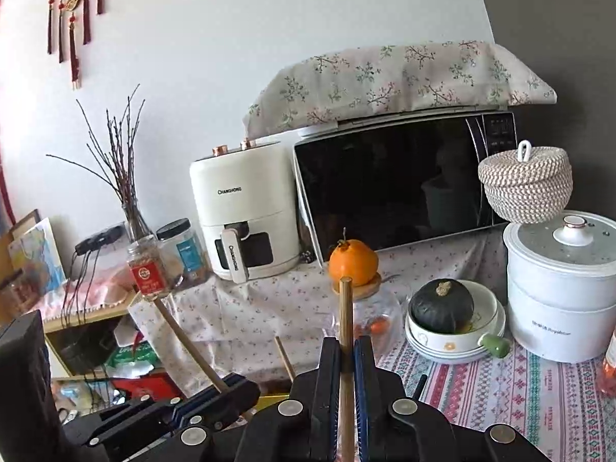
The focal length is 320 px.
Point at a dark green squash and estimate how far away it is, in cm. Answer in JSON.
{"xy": [441, 306], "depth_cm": 46.1}
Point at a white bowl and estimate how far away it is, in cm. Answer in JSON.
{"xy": [487, 306], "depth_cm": 47.5}
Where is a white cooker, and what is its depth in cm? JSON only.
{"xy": [574, 264], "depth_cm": 33.2}
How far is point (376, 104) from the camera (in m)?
0.49
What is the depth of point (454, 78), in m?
0.48
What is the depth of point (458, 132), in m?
0.54
